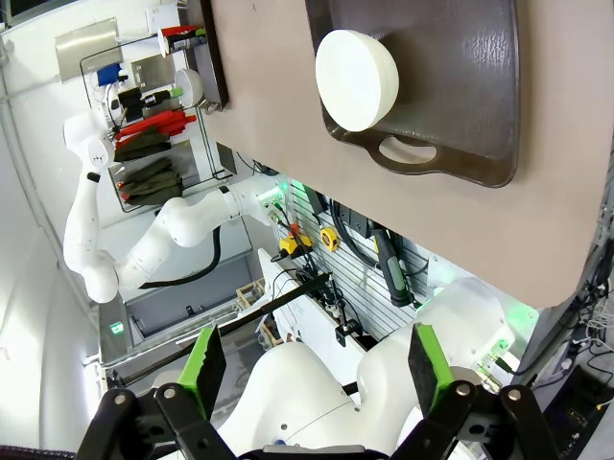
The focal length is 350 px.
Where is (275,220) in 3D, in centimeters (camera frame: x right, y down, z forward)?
(-12.1, -5.7, 116.7)

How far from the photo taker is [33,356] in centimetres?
225.8

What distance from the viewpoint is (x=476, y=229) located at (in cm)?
34.2

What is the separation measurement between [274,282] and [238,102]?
0.755 m

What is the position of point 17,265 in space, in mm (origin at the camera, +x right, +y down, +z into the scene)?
(-2815, 268, 2474)

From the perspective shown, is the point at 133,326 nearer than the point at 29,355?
No

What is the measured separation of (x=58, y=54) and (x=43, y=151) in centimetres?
105.5

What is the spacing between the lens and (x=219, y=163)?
4.413 m

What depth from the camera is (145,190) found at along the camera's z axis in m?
3.936

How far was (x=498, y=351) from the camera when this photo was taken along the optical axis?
1.643 feet

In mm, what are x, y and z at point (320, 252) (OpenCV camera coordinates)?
(29, 45, 1080)

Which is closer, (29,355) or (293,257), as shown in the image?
(293,257)

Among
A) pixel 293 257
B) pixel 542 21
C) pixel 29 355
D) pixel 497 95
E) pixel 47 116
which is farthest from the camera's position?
pixel 47 116

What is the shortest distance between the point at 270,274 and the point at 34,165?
329.2cm

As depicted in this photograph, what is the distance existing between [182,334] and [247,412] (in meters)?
4.459

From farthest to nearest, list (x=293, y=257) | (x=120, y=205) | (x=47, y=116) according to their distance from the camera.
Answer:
(x=120, y=205)
(x=47, y=116)
(x=293, y=257)

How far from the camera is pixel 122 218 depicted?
3.905 meters

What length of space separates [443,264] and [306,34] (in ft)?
1.534

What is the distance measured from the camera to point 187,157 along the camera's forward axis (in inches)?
164.35

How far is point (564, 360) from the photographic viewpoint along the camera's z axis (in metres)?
1.099

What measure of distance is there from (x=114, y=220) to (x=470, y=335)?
170.82 inches

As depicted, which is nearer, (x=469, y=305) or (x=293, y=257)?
(x=469, y=305)

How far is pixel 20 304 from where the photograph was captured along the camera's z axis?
235.4 cm
